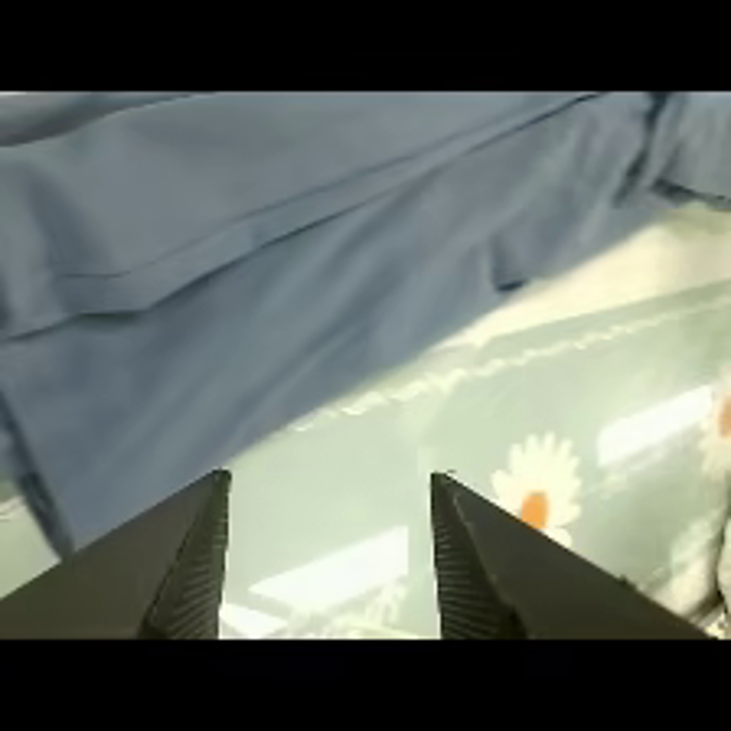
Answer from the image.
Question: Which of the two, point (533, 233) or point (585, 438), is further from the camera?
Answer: point (585, 438)

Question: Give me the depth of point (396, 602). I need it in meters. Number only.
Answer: 0.436

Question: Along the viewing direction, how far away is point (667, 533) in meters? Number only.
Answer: 0.661

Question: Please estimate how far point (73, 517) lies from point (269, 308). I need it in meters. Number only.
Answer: 0.119

